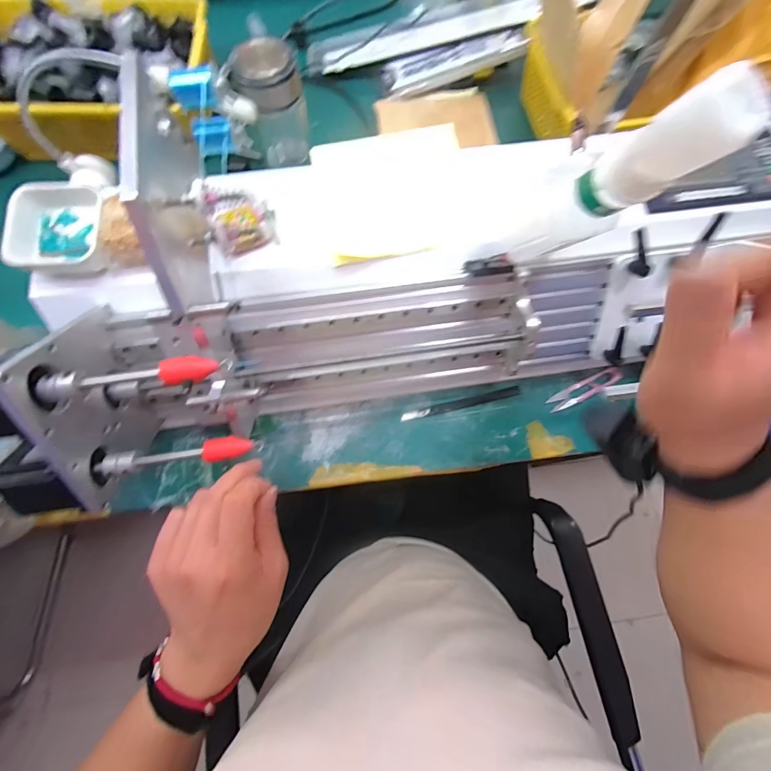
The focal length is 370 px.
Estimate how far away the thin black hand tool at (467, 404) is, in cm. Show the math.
Opposite edges: (400, 418), (520, 389)
Real span across the view ≈ 15.1 cm
Span in the image = √((520 - 400)² + (418 - 389)²) = 123 px
Distance from the camera = focal length · real span / span in the image = 370 · 15.1 / 123 = 45.4 cm
